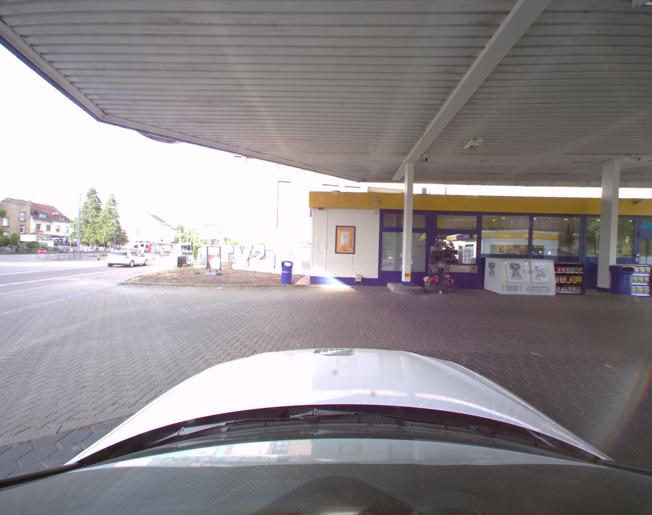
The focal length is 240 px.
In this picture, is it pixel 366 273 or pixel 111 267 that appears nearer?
pixel 366 273

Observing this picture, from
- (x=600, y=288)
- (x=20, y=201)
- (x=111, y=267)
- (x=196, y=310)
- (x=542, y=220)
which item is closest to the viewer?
(x=196, y=310)

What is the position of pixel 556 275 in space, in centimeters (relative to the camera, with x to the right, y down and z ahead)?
(797, 69, 863)

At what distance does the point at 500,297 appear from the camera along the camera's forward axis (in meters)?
7.74

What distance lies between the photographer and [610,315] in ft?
19.5

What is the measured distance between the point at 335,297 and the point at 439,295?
3.34 metres

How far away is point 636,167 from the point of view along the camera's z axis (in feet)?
29.1

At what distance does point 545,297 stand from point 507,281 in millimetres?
1156

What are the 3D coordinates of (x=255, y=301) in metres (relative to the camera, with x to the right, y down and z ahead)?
(-2.15, 1.28, 6.96)

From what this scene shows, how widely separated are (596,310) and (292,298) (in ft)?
27.0

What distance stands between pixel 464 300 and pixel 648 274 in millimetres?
7215

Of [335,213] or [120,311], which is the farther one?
[335,213]

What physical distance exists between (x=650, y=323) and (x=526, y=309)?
222 centimetres

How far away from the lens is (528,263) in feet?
27.3

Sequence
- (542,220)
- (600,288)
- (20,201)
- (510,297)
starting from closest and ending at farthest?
1. (510,297)
2. (600,288)
3. (542,220)
4. (20,201)

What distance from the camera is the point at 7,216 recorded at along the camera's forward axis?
188 feet

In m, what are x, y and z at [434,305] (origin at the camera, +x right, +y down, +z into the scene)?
(2.79, 1.30, 6.52)

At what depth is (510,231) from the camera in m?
14.1

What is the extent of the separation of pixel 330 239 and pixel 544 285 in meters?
7.49

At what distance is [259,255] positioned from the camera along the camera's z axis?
16822mm

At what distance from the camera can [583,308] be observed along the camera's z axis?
6645 millimetres

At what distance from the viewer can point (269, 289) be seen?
9092 mm

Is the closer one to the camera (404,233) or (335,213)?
(404,233)
